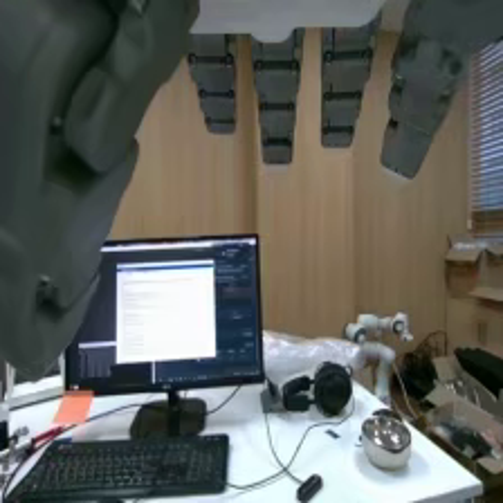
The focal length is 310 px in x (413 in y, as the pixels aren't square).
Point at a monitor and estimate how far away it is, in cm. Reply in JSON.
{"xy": [169, 315], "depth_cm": 88.6}
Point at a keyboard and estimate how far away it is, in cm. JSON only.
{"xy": [124, 465], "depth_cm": 69.7}
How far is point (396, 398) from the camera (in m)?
2.749
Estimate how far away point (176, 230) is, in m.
2.552
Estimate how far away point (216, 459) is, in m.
0.707
